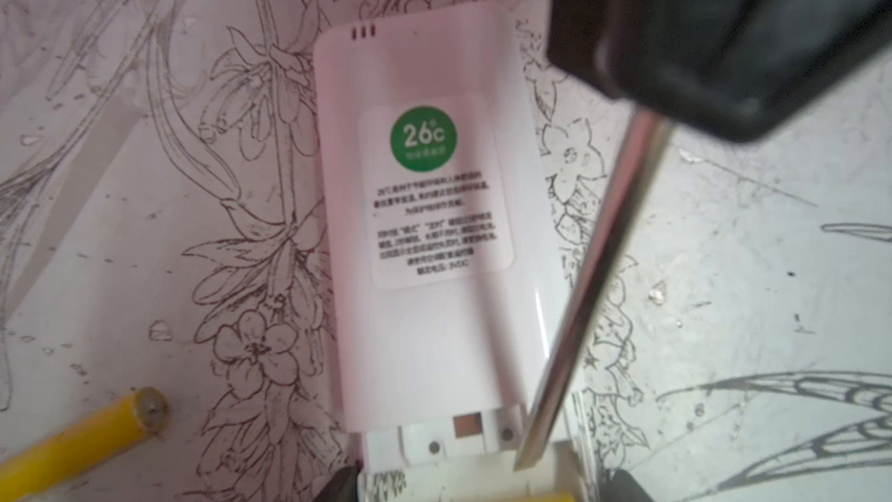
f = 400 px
1. Of the two sideways gaps around the flower-sketch table cover at (828,366), is the gap to the left border the smaller one?
No
2. If the robot kept only the right half of the image, would the part of the flower-sketch table cover at (828,366) still be visible?
Yes
